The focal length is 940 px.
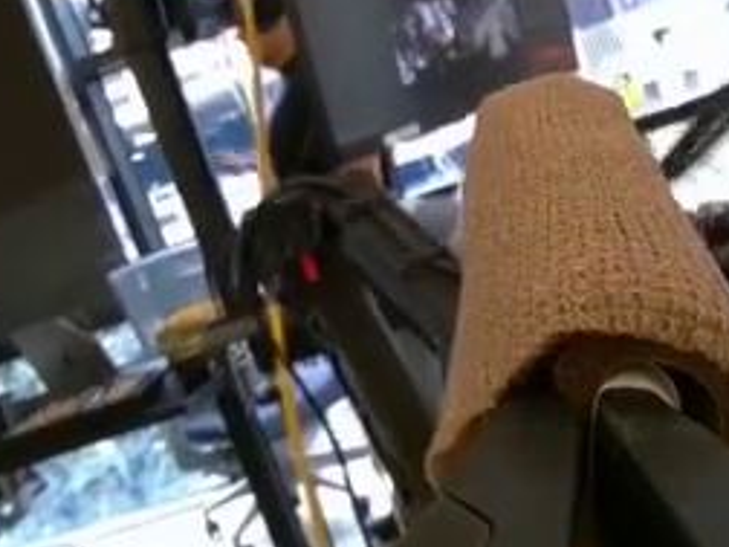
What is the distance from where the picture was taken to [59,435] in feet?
7.045

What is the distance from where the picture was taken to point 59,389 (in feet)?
7.780

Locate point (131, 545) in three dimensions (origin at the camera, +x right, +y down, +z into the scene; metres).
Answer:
(-0.821, 0.976, 3.475)

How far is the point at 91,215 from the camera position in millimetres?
3519

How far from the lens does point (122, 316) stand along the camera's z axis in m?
3.537

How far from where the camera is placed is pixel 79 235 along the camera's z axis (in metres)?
3.526

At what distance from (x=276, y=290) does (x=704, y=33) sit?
303.8 centimetres

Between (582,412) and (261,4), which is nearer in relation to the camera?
(582,412)

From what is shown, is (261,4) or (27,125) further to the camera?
(27,125)

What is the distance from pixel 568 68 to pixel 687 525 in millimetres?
1409

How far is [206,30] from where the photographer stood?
1118 mm

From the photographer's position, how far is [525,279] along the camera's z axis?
11.0 cm

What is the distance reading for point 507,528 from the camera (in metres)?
0.067

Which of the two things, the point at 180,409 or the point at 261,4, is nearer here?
the point at 261,4

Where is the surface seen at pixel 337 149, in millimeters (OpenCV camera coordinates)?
(-25, -127, 966)

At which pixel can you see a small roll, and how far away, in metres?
(571,232), 0.115 metres

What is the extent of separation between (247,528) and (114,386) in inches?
46.93

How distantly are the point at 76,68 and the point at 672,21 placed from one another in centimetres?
215.4
